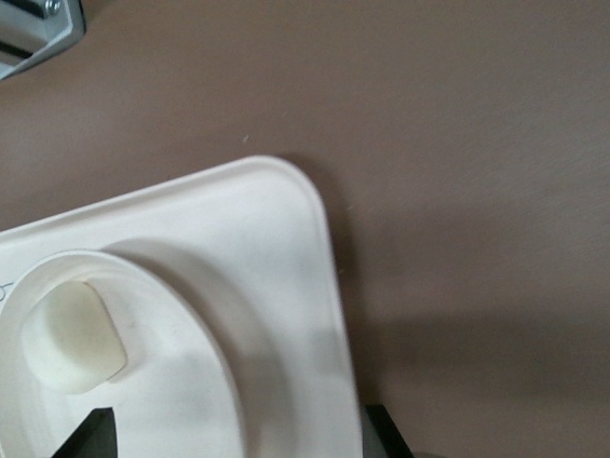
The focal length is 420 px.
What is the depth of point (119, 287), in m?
0.268
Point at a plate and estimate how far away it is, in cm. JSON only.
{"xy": [179, 433], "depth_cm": 25.6}
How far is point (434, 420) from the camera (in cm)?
19.4
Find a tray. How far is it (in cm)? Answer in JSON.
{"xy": [275, 248], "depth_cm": 21.7}
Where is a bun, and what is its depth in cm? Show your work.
Pixel: (76, 336)
Edges: (46, 295), (93, 388)
Size in pixels = sqrt((93 - 46)^2 + (388 - 295)^2) = 104 px
Actual size ≈ 6.5 cm
Distance = focal length * actual size / size in pixels = 420 * 6.5 / 104 = 26.2 cm
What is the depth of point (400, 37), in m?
0.185
